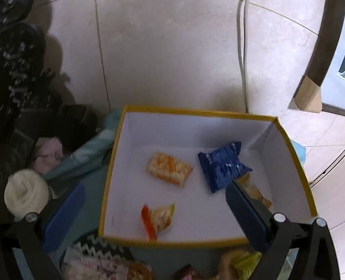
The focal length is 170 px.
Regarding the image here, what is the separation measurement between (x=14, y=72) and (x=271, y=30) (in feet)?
1.606

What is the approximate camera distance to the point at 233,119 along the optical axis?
1.075 ft

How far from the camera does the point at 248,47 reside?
27.8 centimetres

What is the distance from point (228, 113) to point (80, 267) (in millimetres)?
375

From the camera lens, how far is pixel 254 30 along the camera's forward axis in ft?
0.815

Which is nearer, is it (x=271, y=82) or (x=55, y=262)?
(x=55, y=262)

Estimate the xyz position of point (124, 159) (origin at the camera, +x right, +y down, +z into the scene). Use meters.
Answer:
(-0.086, 0.036, 0.298)

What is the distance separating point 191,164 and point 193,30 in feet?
0.877

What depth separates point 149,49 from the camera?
0.918 ft

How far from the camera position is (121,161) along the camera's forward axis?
276 mm

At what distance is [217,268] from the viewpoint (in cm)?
23.2

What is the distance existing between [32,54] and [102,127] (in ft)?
0.696

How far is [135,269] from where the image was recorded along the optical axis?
7.95 inches

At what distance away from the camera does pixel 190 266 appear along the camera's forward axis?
233 mm

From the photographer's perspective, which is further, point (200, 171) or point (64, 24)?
point (200, 171)

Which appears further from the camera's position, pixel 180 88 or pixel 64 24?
pixel 180 88

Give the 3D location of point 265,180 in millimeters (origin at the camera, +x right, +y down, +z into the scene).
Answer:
(218, 94, 353)

